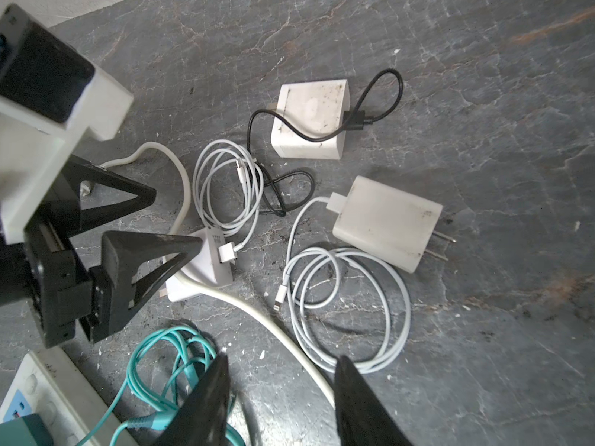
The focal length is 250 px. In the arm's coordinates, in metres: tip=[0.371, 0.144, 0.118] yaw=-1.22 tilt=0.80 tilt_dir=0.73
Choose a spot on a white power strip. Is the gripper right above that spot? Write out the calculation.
White power strip: pixel (50, 391)
Where the gripper would land: (328, 329)
Offset right in the image ≈ -0.267 m
Offset up in the image ≈ -0.060 m
Image right, in the arm's axes = (cos(yaw), sin(yaw)) = (cos(-1.22), sin(-1.22)) = (0.344, -0.939)
Image up, in the arm's axes = (-sin(yaw), cos(yaw)) = (0.939, 0.344)
Move = offset right × image right + offset up × image up = -0.267 × (0.344, -0.939) + (-0.060) × (0.939, 0.344) = (-0.148, 0.230) m
Goal = tip + move = (0.371, 0.144) + (-0.148, 0.230) = (0.223, 0.374) m
Length of the move = √((-0.148)² + 0.230²) = 0.274 m
Lined up (within 0.02 m)? 0.274 ≥ 0.02, so no
